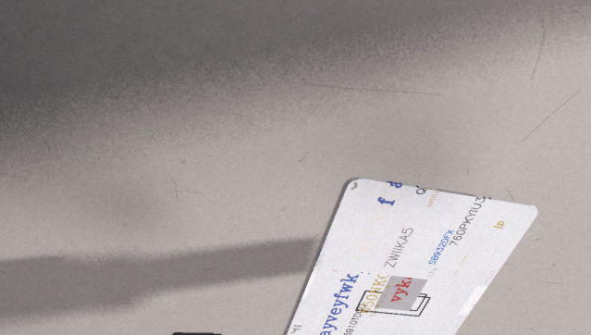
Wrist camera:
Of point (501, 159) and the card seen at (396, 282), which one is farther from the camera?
the card seen at (396, 282)
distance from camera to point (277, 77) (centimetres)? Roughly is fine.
approx. 12 cm
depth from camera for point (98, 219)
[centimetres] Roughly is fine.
approx. 14 cm
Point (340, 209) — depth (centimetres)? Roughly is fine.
approx. 14 cm
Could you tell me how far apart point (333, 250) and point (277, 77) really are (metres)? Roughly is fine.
approx. 0.05 m
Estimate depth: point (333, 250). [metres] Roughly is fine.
approx. 0.15 m
